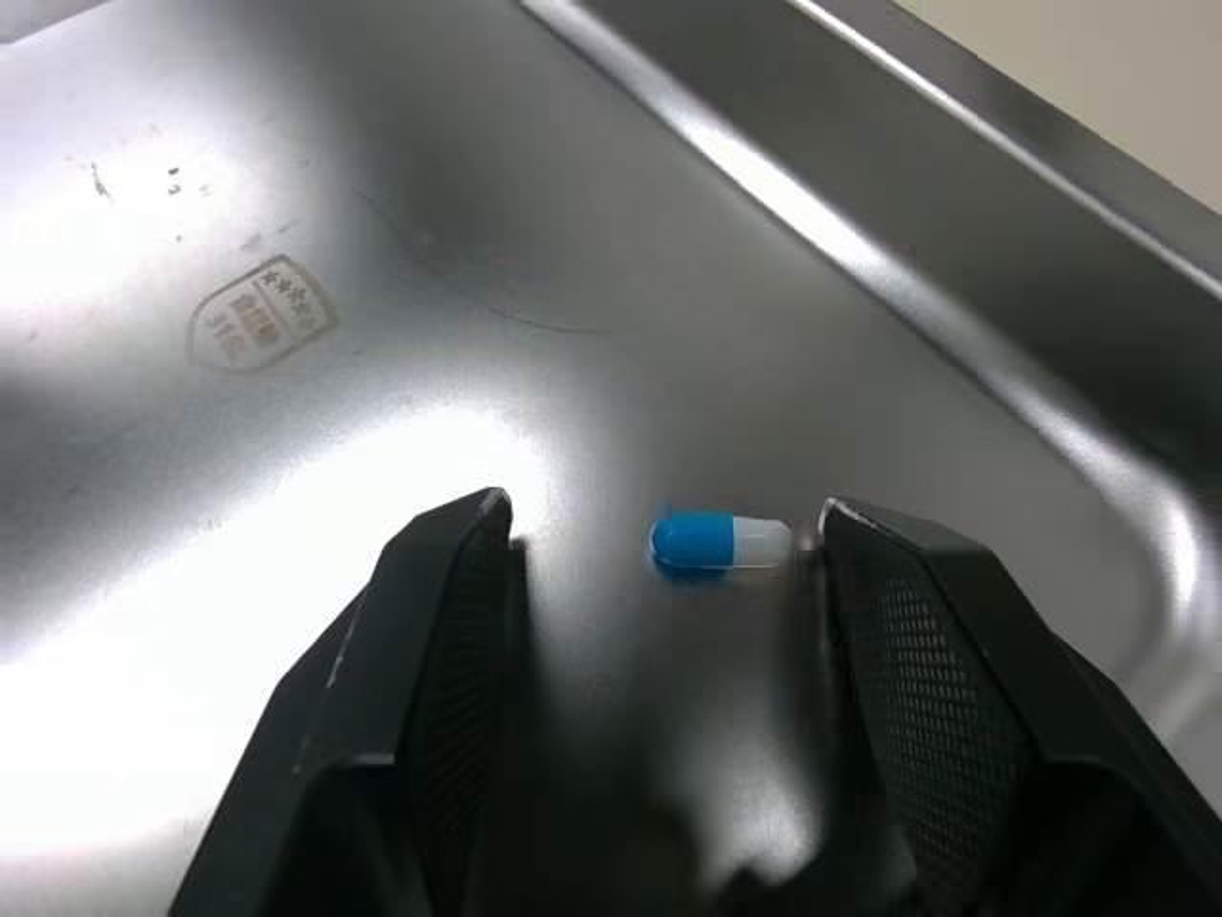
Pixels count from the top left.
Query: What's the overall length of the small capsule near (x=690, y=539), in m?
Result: Taking its longest dimension, the small capsule near (x=690, y=539) measures about 0.020 m.
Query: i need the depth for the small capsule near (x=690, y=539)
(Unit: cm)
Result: From the viewpoint of this photo, the small capsule near (x=690, y=539) is 10.2 cm away.
